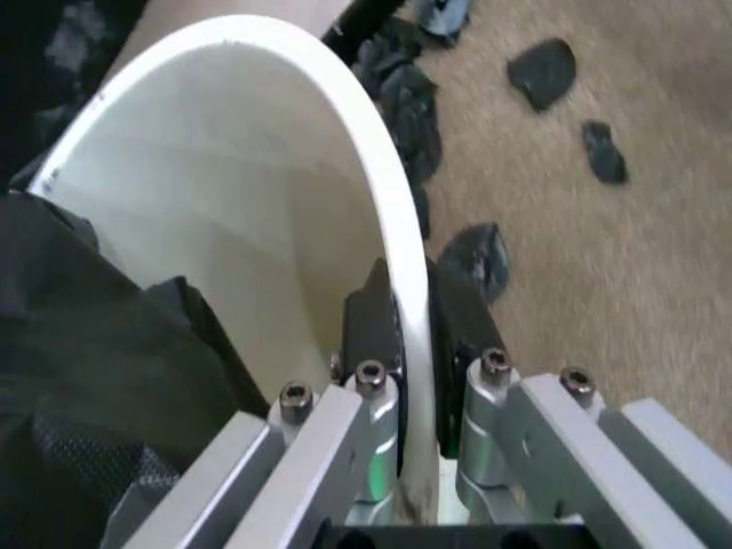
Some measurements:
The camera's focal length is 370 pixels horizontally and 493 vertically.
Q: Let me know the depth of the surface at (531,479). Answer in inches. Digits only.
A: 3.0
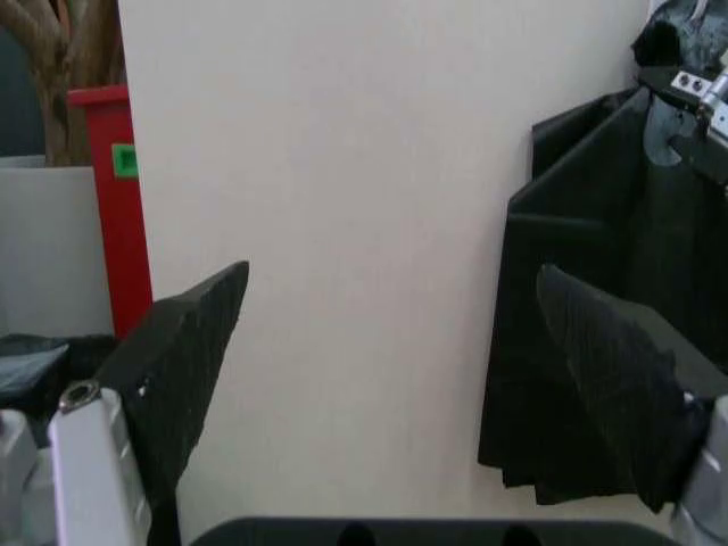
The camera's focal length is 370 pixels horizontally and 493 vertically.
Q: Let me know the depth of the surface at (295,341). Answer in inches. Digits only.
A: 18.4
